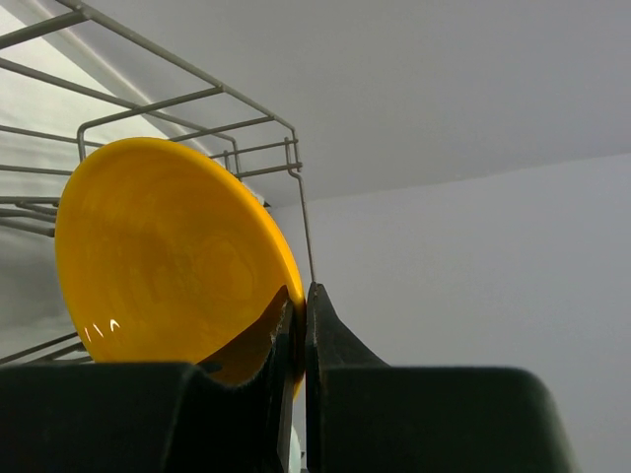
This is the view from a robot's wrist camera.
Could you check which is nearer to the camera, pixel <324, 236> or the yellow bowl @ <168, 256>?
The yellow bowl @ <168, 256> is the nearer one.
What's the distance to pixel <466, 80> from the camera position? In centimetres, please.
Close to 41.7 centimetres.
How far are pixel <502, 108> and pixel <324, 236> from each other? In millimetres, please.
Somewhere around 339 millimetres.
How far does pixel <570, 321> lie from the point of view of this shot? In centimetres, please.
53.7 centimetres from the camera.
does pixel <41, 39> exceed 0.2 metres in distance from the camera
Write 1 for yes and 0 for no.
1
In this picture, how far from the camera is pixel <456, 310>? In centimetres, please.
58.8 centimetres, roughly.
